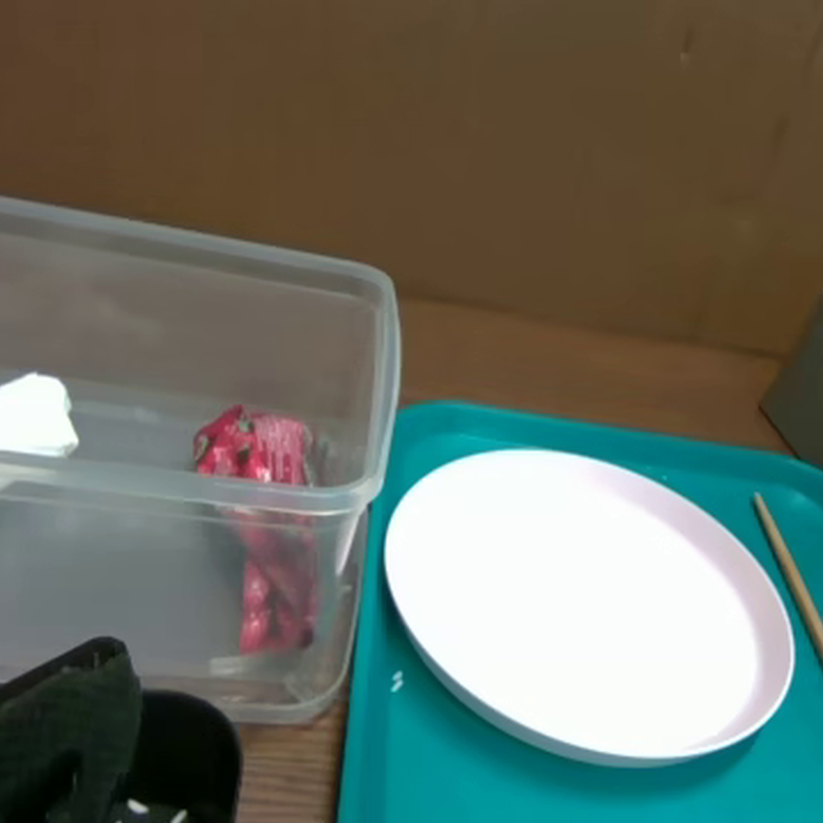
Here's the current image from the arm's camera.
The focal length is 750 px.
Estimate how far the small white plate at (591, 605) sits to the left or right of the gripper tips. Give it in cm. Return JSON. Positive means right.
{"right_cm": 4.3}
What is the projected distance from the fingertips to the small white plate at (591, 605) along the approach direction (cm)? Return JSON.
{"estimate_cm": 19.9}
